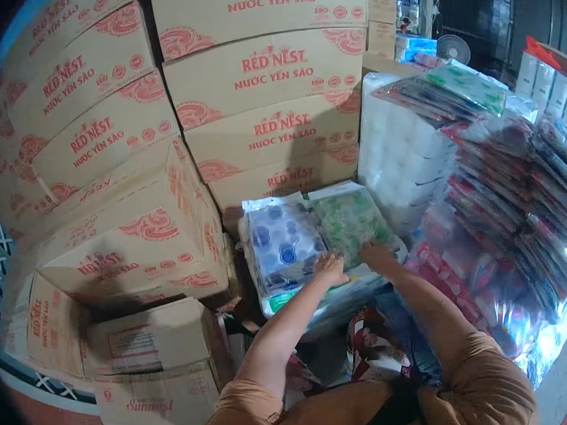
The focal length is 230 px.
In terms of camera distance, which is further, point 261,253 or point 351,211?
point 351,211

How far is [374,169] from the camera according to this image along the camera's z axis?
74.8 cm

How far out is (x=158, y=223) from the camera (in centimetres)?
44.0

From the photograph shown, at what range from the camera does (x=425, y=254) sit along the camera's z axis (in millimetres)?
490

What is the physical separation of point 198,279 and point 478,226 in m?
0.694

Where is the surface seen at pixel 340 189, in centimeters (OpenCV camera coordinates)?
(21.2, -8.6, 84.7)

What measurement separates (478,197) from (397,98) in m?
0.302

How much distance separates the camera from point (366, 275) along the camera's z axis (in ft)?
2.146

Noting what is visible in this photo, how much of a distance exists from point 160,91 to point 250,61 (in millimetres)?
260

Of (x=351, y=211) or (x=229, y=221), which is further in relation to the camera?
(x=229, y=221)

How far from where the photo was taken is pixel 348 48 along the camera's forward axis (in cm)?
53.4

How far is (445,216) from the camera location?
434 mm

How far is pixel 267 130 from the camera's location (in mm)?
698

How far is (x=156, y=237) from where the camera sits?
1.506ft

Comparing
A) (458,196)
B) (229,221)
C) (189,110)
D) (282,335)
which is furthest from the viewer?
(229,221)

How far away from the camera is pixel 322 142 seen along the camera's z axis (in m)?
0.781

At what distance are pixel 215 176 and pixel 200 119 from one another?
8.93 inches

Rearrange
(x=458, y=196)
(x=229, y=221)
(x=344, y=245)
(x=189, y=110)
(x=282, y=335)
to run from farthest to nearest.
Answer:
1. (x=229, y=221)
2. (x=344, y=245)
3. (x=189, y=110)
4. (x=458, y=196)
5. (x=282, y=335)

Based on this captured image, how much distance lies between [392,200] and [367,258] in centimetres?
25.2

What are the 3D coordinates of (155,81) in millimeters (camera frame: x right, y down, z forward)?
(-365, -352, 486)

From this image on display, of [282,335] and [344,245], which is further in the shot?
[344,245]

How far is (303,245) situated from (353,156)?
16.81 inches

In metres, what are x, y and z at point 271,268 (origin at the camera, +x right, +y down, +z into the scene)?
(-0.035, 0.159, 0.650)
